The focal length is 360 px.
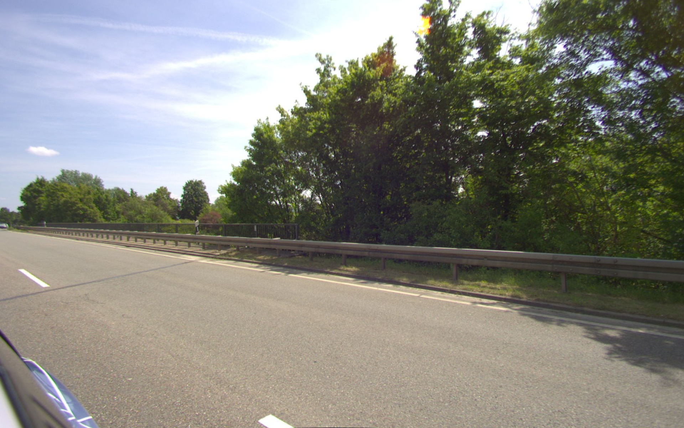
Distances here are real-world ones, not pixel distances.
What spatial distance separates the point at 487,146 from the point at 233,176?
12906 millimetres

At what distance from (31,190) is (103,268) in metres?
72.5

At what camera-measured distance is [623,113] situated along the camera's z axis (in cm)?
773

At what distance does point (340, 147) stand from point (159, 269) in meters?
9.05

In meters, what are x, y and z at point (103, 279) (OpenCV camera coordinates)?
(-6.45, 1.80, 9.85)

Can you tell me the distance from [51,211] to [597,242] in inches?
2657

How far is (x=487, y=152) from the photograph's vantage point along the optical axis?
10.7 metres

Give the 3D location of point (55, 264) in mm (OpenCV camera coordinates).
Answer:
(-10907, 1961, 13766)

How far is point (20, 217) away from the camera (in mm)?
77517

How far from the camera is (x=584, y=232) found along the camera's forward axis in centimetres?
1021

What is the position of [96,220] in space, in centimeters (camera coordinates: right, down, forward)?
(-3407, 103, 5037)

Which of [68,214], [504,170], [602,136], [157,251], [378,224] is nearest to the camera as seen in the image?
[602,136]

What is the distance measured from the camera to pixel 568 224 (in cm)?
1088

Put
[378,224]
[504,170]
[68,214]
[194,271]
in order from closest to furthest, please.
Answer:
[504,170], [194,271], [378,224], [68,214]

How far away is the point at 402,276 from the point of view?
30.2 ft

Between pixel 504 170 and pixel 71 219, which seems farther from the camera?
pixel 71 219

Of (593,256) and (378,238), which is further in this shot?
(378,238)

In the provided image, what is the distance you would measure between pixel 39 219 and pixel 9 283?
70.3m

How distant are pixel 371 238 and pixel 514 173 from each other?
5309 mm

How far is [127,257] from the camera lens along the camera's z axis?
656 inches

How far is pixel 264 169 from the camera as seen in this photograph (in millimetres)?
17405

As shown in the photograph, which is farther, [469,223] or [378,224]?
[378,224]

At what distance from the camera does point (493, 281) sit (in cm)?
864
